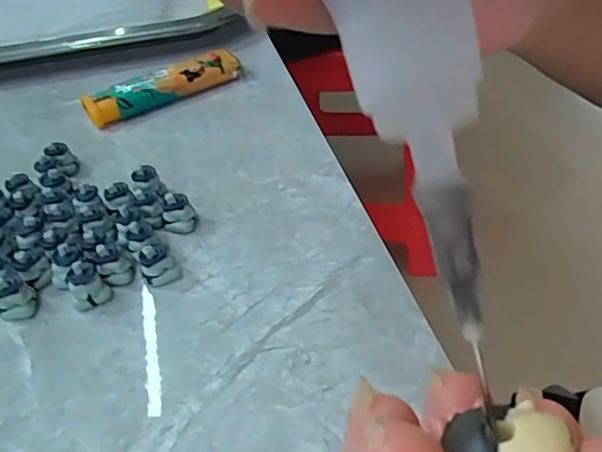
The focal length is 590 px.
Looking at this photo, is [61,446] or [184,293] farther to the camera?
[184,293]

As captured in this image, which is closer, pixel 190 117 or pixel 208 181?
pixel 208 181

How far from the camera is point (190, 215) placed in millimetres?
216

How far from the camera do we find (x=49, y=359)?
0.584 ft

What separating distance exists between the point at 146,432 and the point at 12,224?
0.337 ft

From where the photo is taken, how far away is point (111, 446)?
155 mm

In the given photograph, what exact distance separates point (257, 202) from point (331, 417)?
9.6 cm

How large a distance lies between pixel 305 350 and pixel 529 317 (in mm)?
284

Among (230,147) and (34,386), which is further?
(230,147)

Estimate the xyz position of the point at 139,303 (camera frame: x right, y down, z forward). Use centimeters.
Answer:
(-5.2, 2.5, 19.2)

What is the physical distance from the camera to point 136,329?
184mm

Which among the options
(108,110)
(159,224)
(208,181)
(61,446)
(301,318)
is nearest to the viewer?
(61,446)

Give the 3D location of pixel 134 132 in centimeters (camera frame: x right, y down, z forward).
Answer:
(-7.6, -4.3, 27.2)

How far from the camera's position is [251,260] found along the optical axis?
8.04 inches

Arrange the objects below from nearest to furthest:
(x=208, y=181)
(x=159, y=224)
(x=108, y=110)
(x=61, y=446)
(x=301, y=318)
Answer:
(x=61, y=446) → (x=301, y=318) → (x=159, y=224) → (x=208, y=181) → (x=108, y=110)

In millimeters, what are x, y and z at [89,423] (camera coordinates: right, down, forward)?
(-57, 53, 161)

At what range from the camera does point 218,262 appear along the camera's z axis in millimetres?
204

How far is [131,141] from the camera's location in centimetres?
26.7

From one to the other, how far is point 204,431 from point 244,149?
0.131 m

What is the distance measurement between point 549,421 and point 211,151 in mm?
206

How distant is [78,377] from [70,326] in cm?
2.2

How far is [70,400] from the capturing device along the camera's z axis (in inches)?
6.57

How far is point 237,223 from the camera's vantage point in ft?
0.721
